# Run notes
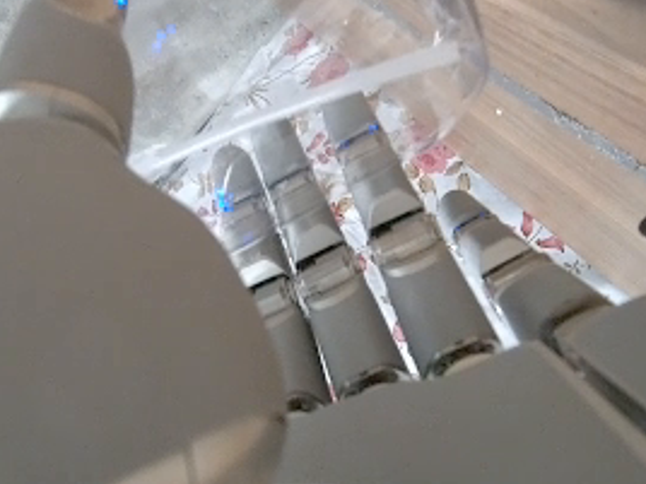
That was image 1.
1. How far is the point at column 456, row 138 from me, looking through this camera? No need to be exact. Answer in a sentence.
Measured from the camera, the point at column 456, row 138 is 53 centimetres away.
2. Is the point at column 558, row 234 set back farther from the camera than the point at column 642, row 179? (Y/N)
Y
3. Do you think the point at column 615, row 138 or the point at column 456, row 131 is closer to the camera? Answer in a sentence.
In the comparison between the point at column 615, row 138 and the point at column 456, row 131, the closer to the camera is the point at column 615, row 138.
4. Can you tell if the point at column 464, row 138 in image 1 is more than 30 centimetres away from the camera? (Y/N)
Y
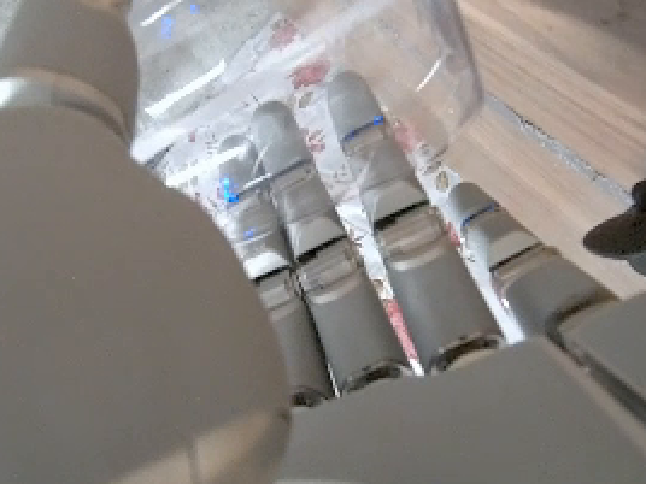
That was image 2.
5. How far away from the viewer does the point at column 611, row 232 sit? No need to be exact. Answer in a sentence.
The photo places the point at column 611, row 232 at a depth of 17 centimetres.
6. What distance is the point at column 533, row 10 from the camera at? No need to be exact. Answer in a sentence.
The distance between the lens and the point at column 533, row 10 is 20 centimetres.
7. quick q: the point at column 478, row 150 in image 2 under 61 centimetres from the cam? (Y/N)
Y
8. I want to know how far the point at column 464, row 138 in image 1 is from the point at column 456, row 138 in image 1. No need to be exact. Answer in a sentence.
Measured in 3D, the distance from the point at column 464, row 138 in image 1 to the point at column 456, row 138 in image 1 is 2 centimetres.
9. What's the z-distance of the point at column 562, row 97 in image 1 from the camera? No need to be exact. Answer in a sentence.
The point at column 562, row 97 in image 1 sits 27 centimetres from the camera.
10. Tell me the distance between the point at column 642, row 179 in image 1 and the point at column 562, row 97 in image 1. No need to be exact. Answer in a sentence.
distance from the point at column 642, row 179 in image 1 to the point at column 562, row 97 in image 1 is roughly 5 centimetres
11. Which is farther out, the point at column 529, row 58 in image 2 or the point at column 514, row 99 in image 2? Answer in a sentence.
Of the point at column 529, row 58 in image 2 and the point at column 514, row 99 in image 2, the more distant from the viewpoint is the point at column 514, row 99 in image 2.
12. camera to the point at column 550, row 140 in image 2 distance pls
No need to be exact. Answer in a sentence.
The point at column 550, row 140 in image 2 lies at roughly 28 centimetres from the camera.
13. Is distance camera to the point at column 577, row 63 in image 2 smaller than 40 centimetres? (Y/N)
Y
